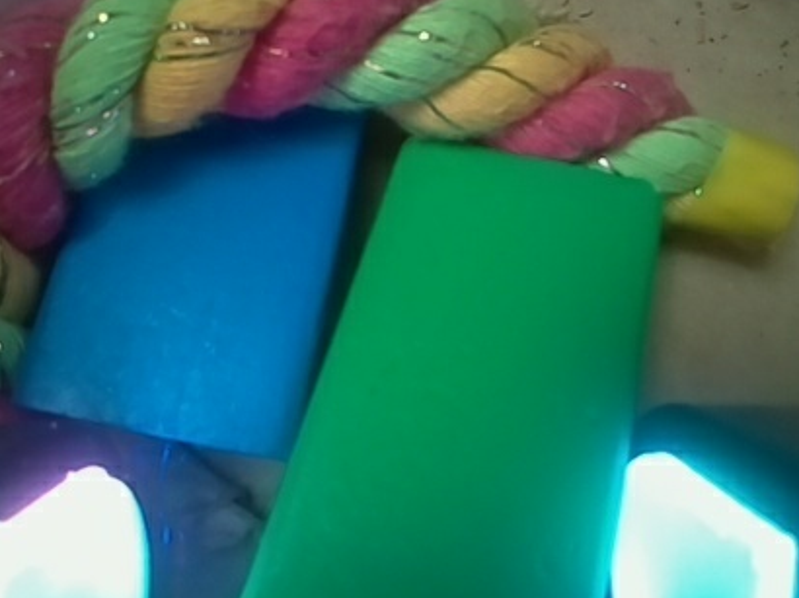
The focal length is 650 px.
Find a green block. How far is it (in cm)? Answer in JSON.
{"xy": [470, 429], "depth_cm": 6.8}
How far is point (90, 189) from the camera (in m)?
0.078
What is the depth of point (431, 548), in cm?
6.4
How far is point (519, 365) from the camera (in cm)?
7.0
